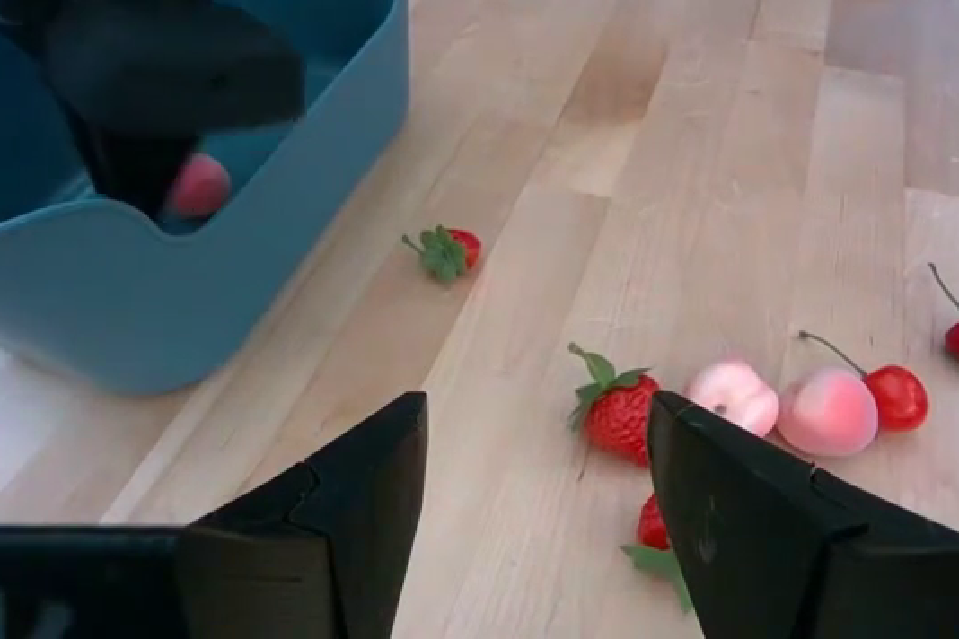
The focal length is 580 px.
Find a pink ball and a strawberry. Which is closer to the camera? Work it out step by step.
Pink ball: pixel (828, 413), depth ≈ 20.4 cm
Strawberry: pixel (449, 253), depth ≈ 27.6 cm
Compare the depths: 20.4 < 27.6
Answer: pink ball
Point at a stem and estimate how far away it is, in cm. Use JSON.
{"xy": [805, 334], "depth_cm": 25.3}
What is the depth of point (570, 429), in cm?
23.6
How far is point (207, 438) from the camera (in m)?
0.242
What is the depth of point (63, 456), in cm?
24.0
